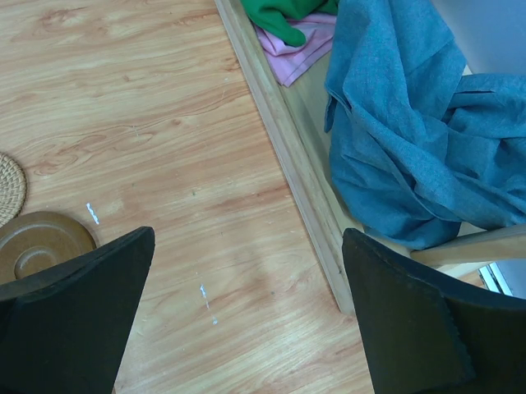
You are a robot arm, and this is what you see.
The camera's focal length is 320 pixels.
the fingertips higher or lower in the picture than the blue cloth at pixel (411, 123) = lower
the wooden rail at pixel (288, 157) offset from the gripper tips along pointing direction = 6.4 inches
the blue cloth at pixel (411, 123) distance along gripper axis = 4.9 inches
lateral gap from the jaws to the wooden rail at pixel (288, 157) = right: 1.4 inches
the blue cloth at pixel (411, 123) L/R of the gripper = right
